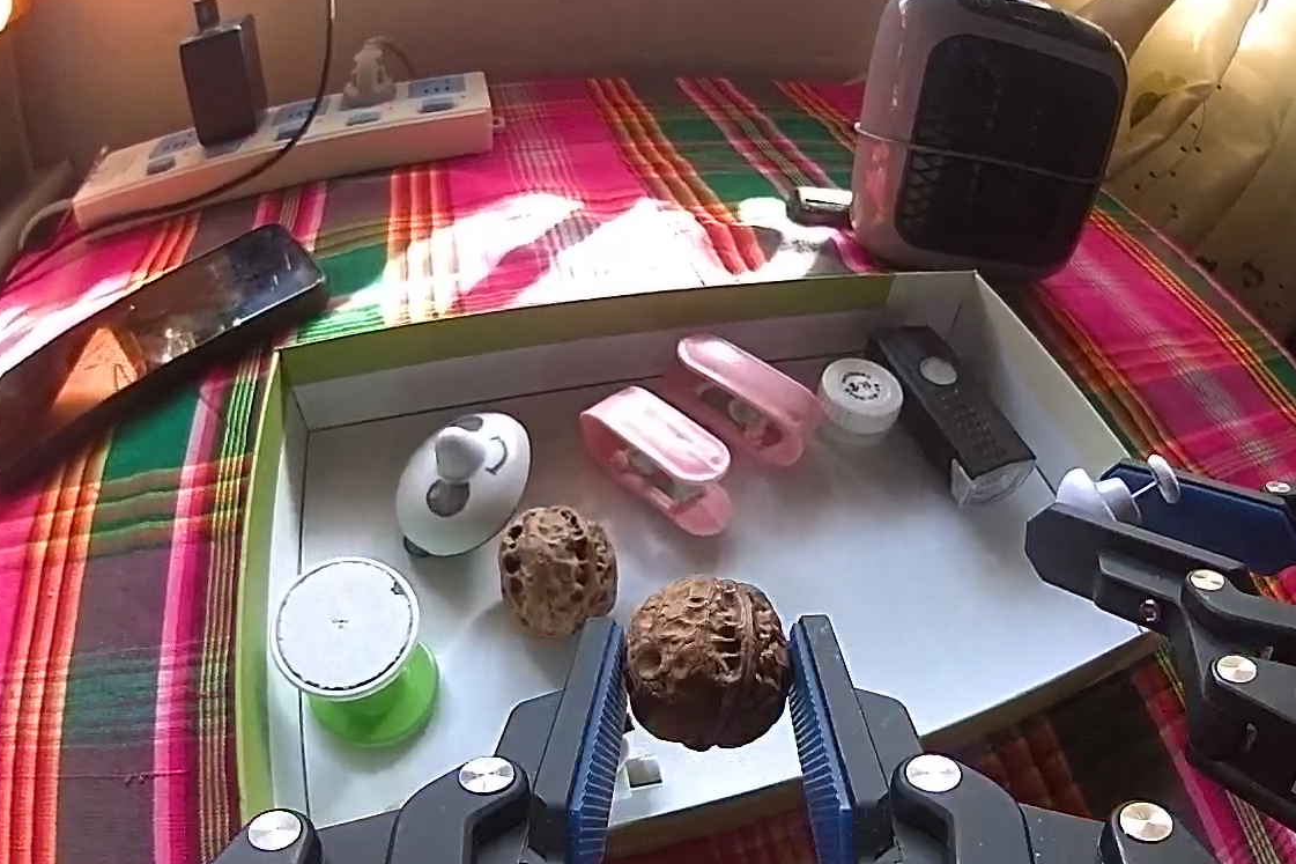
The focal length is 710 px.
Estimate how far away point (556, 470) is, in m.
0.207
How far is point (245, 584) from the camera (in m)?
0.131
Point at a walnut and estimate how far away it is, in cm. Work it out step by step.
Position in the image: (706, 649)
Endpoints: (709, 577), (709, 747)
Size in pixels = 747 - 577 = 170 px
True size ≈ 2.8 cm
Depth = focal length × true size / size in pixels = 710 × 2.8 / 170 = 11.7 cm
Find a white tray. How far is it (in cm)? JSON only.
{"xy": [938, 607], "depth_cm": 19.1}
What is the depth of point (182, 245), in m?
0.278
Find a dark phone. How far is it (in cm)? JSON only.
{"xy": [226, 298], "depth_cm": 23.2}
